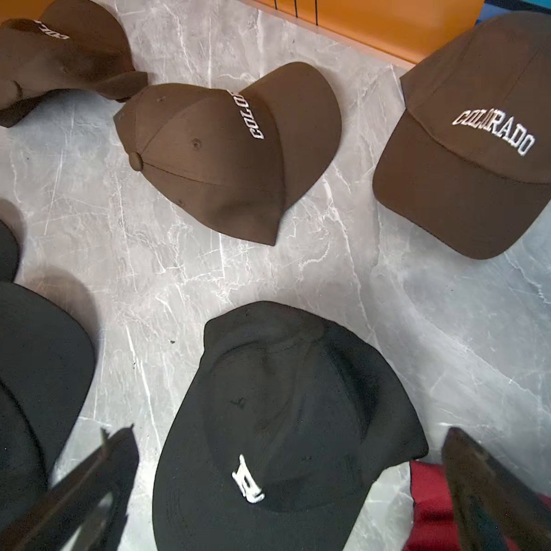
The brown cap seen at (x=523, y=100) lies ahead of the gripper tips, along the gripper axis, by 23.0 centimeters.
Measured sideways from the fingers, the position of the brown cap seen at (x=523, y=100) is 19.5 centimeters right.
